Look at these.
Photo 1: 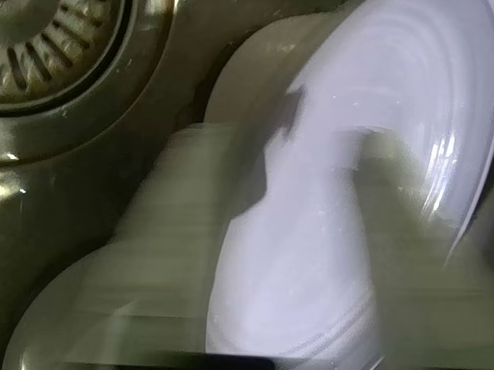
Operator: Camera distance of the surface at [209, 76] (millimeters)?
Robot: Roughly 198 mm.
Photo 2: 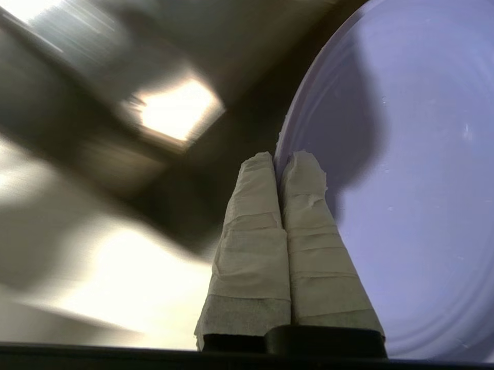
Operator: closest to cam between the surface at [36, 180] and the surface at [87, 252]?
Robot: The closer one is the surface at [36, 180].
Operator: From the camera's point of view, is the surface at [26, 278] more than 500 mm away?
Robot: No
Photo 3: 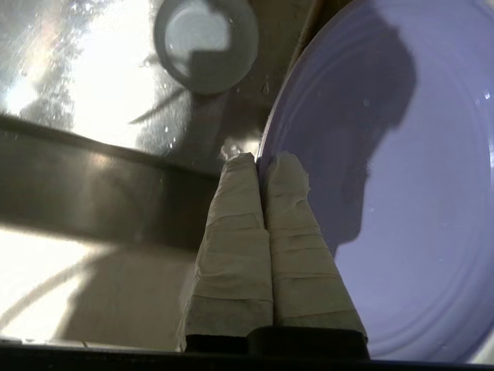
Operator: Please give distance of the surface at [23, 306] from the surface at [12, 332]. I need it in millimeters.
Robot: approx 27 mm
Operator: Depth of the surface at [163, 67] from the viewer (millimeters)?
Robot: Around 408 mm.
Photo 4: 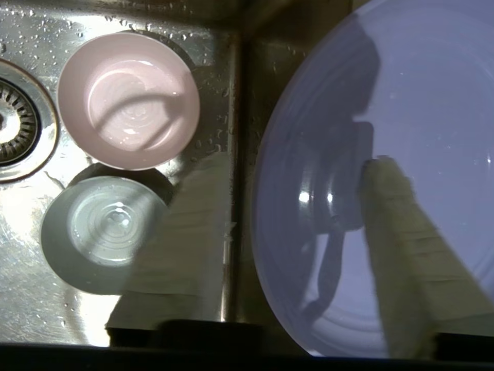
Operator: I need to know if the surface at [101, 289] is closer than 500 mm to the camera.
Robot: Yes
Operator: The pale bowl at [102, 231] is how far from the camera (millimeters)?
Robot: Depth: 360 mm.
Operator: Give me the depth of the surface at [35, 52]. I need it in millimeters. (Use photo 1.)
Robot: Close to 153 mm.
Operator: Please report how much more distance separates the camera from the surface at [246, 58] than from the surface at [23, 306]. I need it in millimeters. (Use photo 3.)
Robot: Around 170 mm, I think.
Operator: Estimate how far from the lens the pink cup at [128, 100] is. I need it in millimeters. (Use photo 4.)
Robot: About 335 mm from the camera.
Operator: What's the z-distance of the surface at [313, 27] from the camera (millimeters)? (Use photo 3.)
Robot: Maybe 431 mm.
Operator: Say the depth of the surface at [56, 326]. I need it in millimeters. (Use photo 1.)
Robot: Maybe 172 mm.
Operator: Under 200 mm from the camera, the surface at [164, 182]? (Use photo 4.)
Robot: No
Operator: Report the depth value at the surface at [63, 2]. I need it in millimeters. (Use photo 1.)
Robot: Somewhere near 154 mm.
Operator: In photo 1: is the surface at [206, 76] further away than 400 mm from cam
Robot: No
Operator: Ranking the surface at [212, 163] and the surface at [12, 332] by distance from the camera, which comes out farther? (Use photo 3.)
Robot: That would be the surface at [212, 163].
